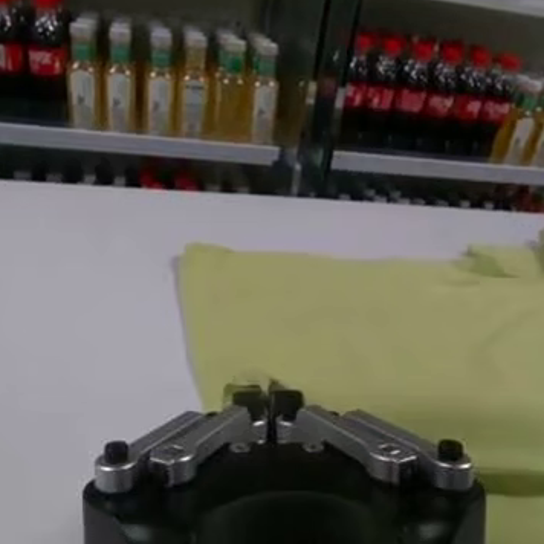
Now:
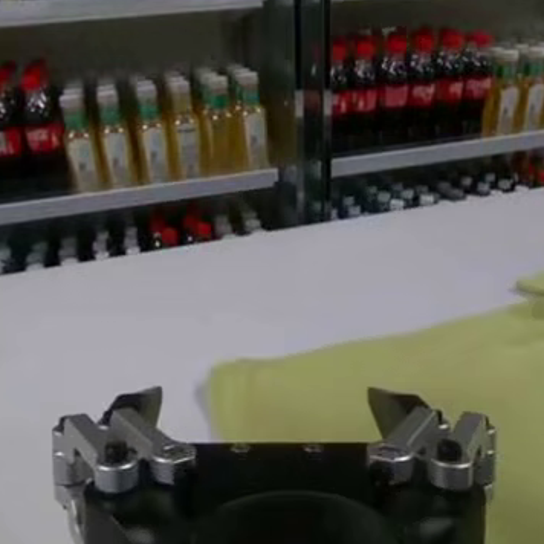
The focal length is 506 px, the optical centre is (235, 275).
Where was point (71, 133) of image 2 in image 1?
[75, 63]
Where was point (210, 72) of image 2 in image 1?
[230, 34]
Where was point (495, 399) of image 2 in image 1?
[439, 393]
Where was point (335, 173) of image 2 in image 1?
[335, 166]
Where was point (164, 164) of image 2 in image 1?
[165, 117]
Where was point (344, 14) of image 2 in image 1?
[380, 9]
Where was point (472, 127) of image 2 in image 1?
[482, 150]
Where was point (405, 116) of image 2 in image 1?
[417, 124]
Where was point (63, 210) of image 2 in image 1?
[53, 141]
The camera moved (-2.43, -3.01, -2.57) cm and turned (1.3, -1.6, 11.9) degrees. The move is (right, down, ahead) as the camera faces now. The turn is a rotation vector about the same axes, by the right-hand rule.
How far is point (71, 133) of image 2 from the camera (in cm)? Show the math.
In image 1: (75, 63)
Lens distortion: small
Corrected for the turn = (75, 63) rotated by (-1.3, 1.6, -11.9) degrees = (53, 113)
Parallax in y = 113 - 133 = -20 px
Pixels from centre = 113 - 275 = -162 px
Depth = (focal length * move down - pixels from centre * move ahead) / parallax = (506 * (-3.01) - (-162) * (-2.57)) / (-20) = (-1523.06 - 416.34) / (-20) = -1939.4 / (-20) = 97.0 cm
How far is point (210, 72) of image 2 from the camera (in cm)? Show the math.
In image 1: (230, 34)
Lens distortion: small
Corrected for the turn = (230, 34) rotated by (-1.3, 1.6, -11.9) degrees = (196, 53)
Parallax in y = 53 - 72 = -19 px
Pixels from centre = 53 - 275 = -222 px
Depth = (focal length * move down - pixels from centre * move ahead) / parallax = (506 * (-3.01) - (-222) * (-2.57)) / (-19) = (-1523.06 - 570.54) / (-19) = -2093.6 / (-19) = 110.2 cm
